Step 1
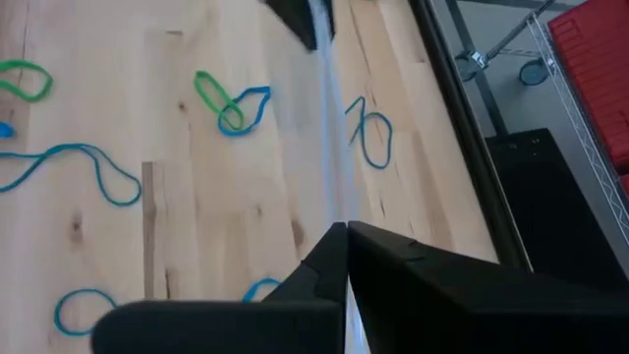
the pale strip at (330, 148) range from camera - 0.350 m
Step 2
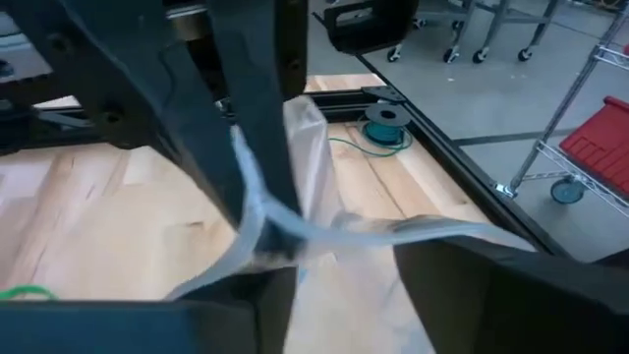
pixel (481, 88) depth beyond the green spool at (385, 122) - 2.054 m
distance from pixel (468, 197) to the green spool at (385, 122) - 0.152 m
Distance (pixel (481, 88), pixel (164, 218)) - 2.741 m
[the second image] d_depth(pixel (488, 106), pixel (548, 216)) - 0.862 m
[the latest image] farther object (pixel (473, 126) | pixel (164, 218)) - pixel (473, 126)
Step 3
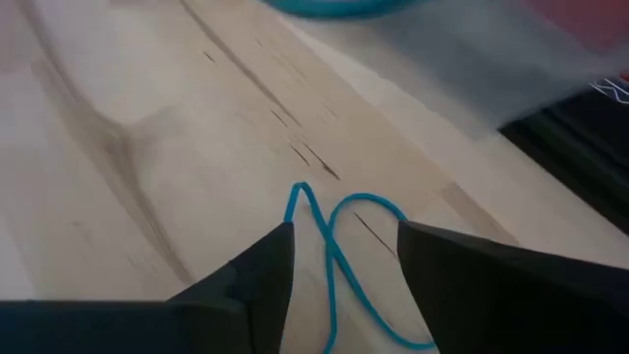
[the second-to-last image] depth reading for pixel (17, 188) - 0.351 m
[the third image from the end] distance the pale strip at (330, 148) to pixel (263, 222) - 0.110 m
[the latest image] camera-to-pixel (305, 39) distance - 0.208 m
